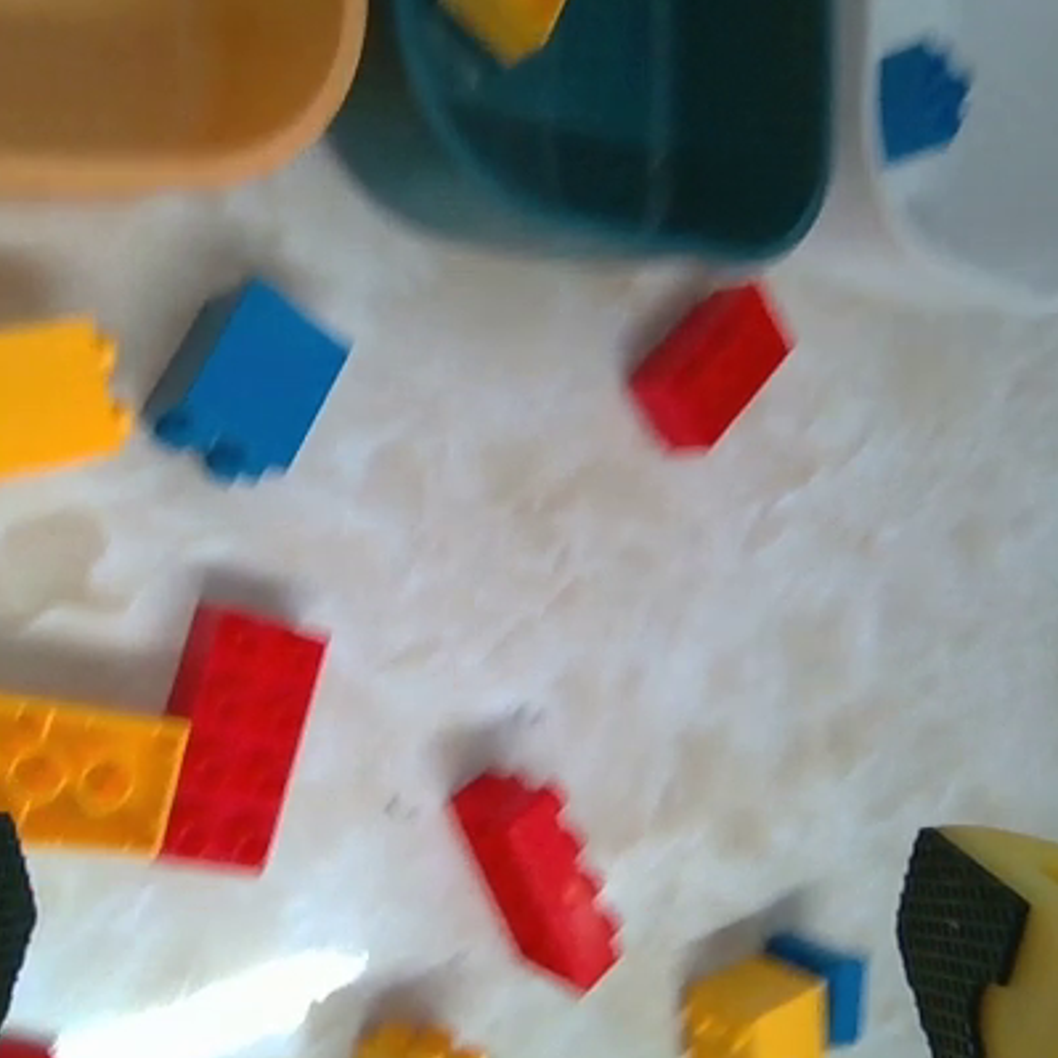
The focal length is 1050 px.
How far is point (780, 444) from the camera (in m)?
0.417
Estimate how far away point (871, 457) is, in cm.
45.1
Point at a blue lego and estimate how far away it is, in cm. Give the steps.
Position in the image: (924, 96)
Opposite edges: (924, 41), (924, 152)
Apparent size = 152 - 41 = 111 px
Actual size: about 4.3 cm
Depth = focal length * actual size / apparent size = 1050 * 4.3 / 111 = 40.7 cm
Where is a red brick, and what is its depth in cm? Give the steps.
Position in the image: (536, 873)
Opposite edges: (491, 771), (587, 990)
Apparent size = sqrt((587 - 491)^2 + (990 - 771)^2) = 239 px
Actual size: about 7.0 cm
Depth = focal length * actual size / apparent size = 1050 * 7.0 / 239 = 30.8 cm
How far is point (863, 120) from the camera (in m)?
0.346
